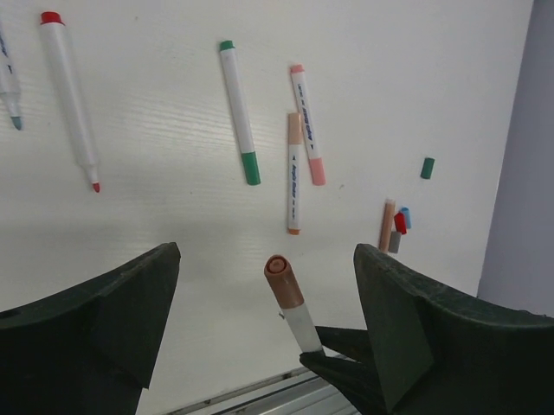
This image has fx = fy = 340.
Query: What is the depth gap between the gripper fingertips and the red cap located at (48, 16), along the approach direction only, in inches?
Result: 5.4 inches.
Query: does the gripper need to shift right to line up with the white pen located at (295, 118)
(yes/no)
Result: Yes.
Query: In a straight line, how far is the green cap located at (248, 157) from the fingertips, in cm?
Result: 16.8 centimeters.
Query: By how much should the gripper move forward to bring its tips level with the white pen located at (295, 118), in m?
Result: 0.196 meters.
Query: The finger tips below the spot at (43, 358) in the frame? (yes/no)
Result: No.
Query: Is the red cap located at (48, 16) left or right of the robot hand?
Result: Left.
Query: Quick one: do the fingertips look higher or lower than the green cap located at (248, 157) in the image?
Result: Lower.
